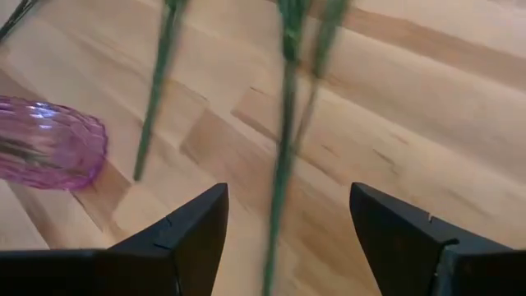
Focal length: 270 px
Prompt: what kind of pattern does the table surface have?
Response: wood grain in light and darker blocks

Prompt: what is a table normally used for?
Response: it's used for putting things on, like when you eat or work.

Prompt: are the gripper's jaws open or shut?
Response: open

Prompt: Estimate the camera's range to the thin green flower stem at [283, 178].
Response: 173 millimeters from the camera.

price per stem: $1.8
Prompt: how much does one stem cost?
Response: $1.8

